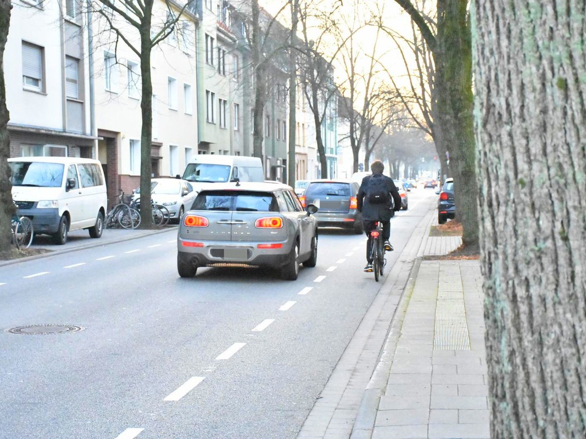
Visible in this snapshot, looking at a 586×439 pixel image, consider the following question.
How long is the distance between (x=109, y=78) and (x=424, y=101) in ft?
46.7

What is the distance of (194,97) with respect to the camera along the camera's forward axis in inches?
1863

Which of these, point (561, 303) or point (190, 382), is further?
point (190, 382)

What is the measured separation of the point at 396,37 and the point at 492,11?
98.8 feet

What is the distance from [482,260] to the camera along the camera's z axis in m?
2.70

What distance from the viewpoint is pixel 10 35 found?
2720 centimetres

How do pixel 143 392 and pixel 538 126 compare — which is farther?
pixel 143 392

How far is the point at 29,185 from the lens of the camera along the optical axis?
2091 cm

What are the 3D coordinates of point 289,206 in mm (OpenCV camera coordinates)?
(-53, -207, 14406)

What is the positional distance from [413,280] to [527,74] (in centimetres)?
1081

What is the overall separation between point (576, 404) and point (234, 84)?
181 ft

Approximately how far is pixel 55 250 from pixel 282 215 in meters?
7.65

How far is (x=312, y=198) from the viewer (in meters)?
24.8

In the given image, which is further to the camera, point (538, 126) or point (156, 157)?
point (156, 157)

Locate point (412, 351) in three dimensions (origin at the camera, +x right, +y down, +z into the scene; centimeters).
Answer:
(100, 111, 757)

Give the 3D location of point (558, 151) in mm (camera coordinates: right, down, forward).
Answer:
(719, -184, 2433)

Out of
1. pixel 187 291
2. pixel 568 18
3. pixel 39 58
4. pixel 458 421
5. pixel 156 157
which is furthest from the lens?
pixel 156 157

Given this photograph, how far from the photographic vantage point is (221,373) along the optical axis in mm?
7202

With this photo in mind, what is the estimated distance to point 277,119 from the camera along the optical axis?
70685 millimetres

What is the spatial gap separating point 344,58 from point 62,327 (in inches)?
1649

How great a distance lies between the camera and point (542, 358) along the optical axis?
97.9 inches

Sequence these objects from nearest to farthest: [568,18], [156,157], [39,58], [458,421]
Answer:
1. [568,18]
2. [458,421]
3. [39,58]
4. [156,157]

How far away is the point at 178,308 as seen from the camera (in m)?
10.9
